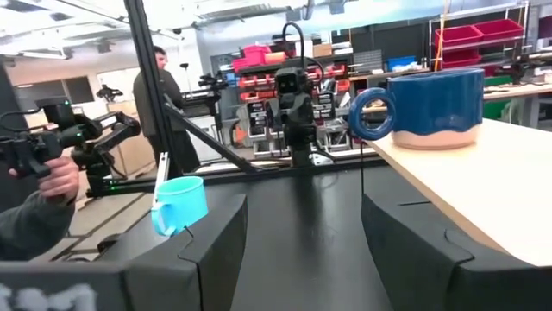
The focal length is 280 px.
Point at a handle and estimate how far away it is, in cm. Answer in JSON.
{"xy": [376, 93], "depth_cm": 34.4}
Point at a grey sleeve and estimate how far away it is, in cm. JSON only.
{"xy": [35, 223], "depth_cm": 54.0}
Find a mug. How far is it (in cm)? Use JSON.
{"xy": [432, 99], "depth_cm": 31.4}
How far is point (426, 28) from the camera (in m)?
4.421
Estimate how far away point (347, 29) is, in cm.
449.9
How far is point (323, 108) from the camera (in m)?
0.587
